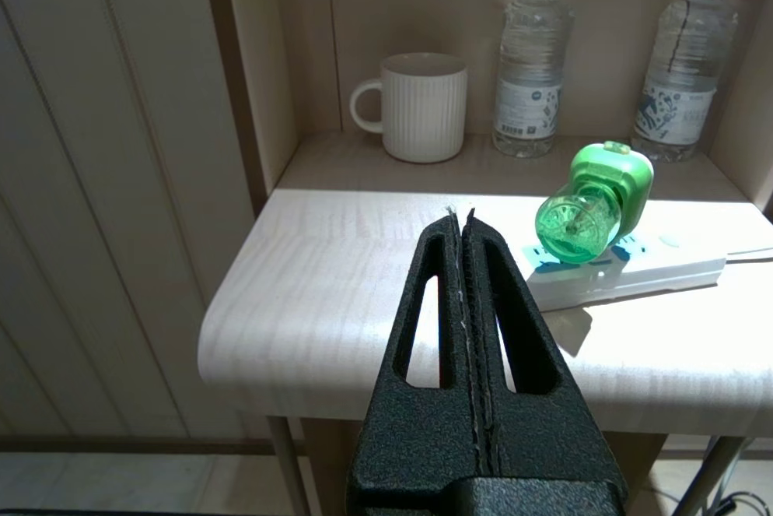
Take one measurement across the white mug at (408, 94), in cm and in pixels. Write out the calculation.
True span ~ 11.5 cm
Edges: (405, 160), (410, 53)
Span in pixels = sqrt((410 - 405)**2 + (160 - 53)**2) = 107 px
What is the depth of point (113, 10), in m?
0.573
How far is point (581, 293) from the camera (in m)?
0.360
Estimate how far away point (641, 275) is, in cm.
36.1
